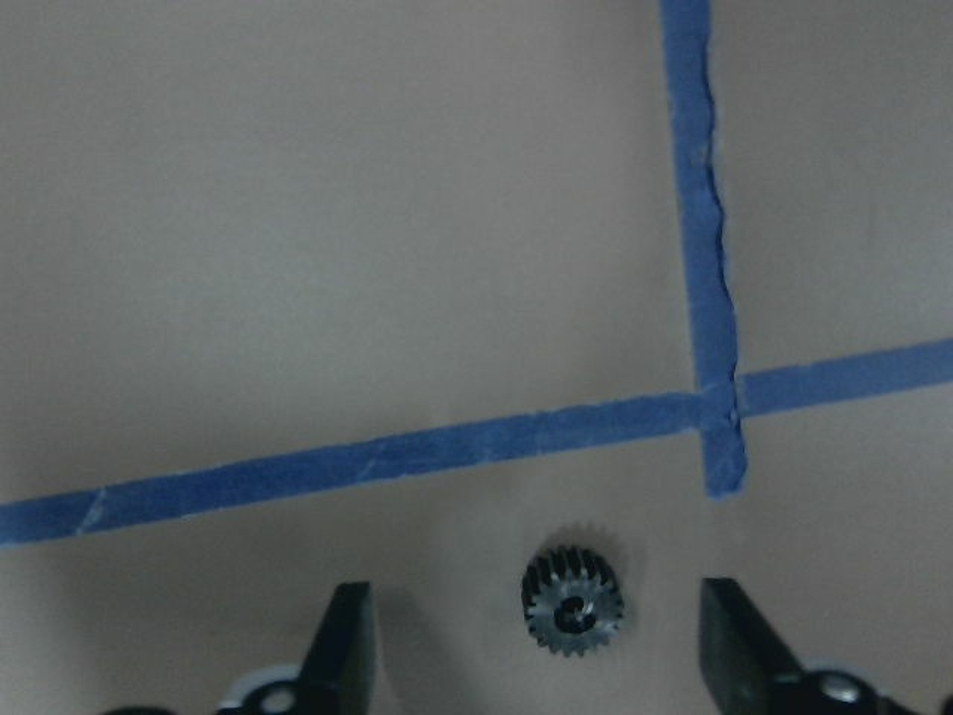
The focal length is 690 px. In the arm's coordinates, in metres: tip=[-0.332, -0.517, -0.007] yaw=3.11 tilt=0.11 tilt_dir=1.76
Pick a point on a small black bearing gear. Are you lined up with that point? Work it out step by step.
Small black bearing gear: pixel (574, 604)
Spot straight below the gripper: (533, 607)
Gap right in the image ≈ 0.009 m
Gap up in the image ≈ 0.001 m
Image right, in the arm's axes = (cos(yaw), sin(yaw)) = (cos(3.11), sin(3.11)) = (-1.000, 0.032)
Image up, in the arm's axes = (-sin(yaw), cos(yaw)) = (-0.032, -1.000)
Move = gap right × image right + gap up × image up = 0.009 × (-1.000, 0.032) + 0.001 × (-0.032, -1.000) = (-0.009, -0.001) m
Goal = tip + move = (-0.332, -0.517) + (-0.009, -0.001) = (-0.341, -0.518) m
Distance to move = √((-0.009)² + (-0.001)²) = 0.009 m
Lined up (within 0.02 m)? 0.009 < 0.02, so yes
